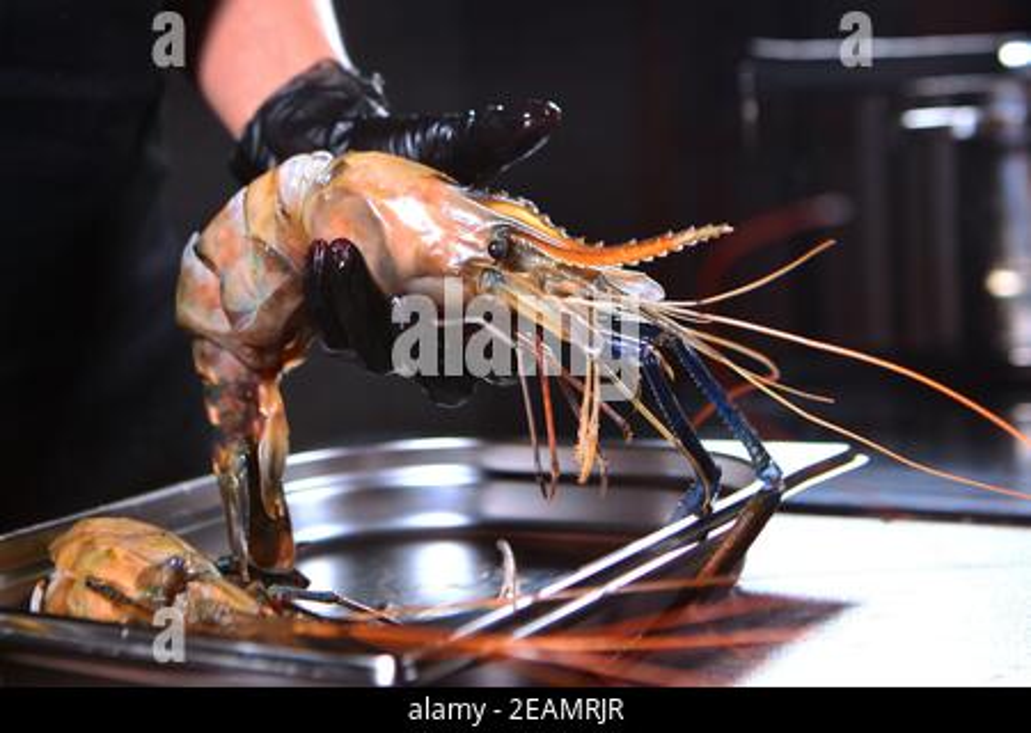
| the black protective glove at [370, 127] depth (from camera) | 847 mm. |
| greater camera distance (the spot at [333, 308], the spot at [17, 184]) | The spot at [17, 184]. |
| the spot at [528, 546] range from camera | 832 mm. |
